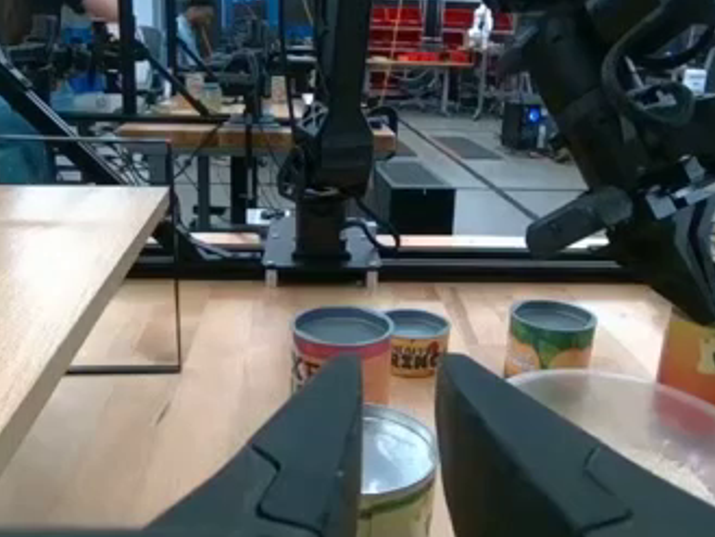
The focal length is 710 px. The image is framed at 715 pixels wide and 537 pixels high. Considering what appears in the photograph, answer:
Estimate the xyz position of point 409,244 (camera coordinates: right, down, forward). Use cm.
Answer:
(6.1, -2.8, 84.6)

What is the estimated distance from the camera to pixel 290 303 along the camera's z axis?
705mm

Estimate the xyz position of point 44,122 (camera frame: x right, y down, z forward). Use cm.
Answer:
(-33.0, -15.3, 73.7)

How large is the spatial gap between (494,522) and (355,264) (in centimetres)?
68.5

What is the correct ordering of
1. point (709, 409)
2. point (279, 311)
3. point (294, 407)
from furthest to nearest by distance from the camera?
point (279, 311), point (709, 409), point (294, 407)

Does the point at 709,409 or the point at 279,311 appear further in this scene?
the point at 279,311

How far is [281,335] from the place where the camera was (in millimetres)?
628

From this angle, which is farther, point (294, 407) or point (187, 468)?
point (187, 468)

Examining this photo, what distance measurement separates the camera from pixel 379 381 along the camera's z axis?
439 mm

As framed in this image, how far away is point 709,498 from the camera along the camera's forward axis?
39.0cm

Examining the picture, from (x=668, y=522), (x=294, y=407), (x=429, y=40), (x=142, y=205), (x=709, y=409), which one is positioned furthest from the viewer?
(x=429, y=40)

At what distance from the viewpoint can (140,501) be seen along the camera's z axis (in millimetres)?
400

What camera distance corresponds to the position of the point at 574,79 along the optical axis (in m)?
0.441

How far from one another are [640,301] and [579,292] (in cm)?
6.1

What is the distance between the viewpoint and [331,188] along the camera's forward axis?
2.419ft

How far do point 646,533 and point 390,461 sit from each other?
0.220 m

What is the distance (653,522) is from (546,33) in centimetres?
43.5

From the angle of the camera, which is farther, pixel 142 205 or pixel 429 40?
pixel 429 40

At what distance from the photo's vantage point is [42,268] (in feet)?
1.073

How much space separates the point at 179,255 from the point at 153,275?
3.5 centimetres

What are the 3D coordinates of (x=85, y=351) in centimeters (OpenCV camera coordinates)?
(-22.6, 6.9, 58.2)

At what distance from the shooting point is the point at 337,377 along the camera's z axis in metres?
0.095

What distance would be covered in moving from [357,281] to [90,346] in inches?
11.42
